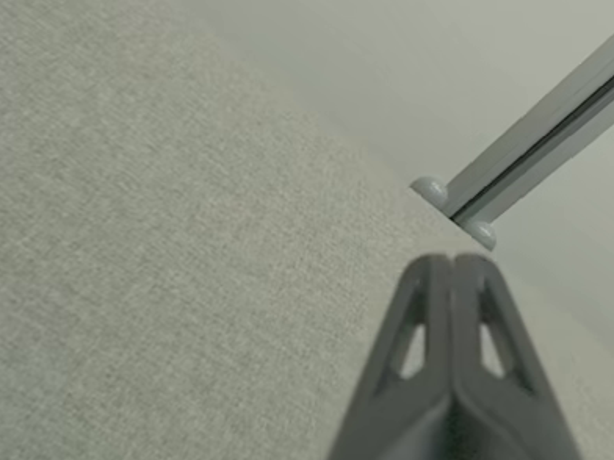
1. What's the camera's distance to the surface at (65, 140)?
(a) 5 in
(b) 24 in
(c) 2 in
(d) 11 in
d
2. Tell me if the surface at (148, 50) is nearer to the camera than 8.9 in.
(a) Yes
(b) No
b
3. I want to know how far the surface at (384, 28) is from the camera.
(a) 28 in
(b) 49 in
a
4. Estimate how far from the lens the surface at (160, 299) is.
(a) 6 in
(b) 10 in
b
